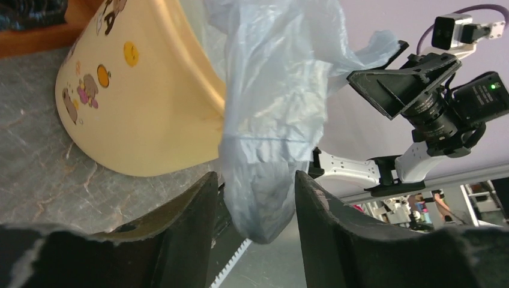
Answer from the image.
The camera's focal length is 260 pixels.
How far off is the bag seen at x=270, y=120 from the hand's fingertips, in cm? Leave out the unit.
3.4
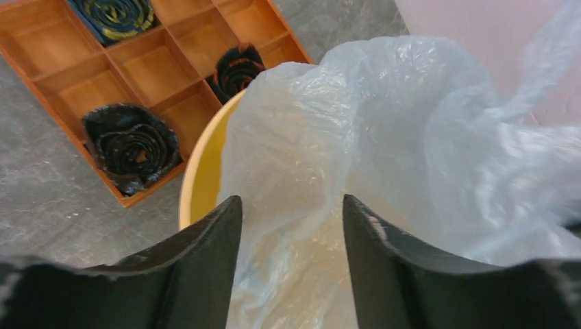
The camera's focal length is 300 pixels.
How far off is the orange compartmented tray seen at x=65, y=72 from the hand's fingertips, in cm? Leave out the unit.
35.9
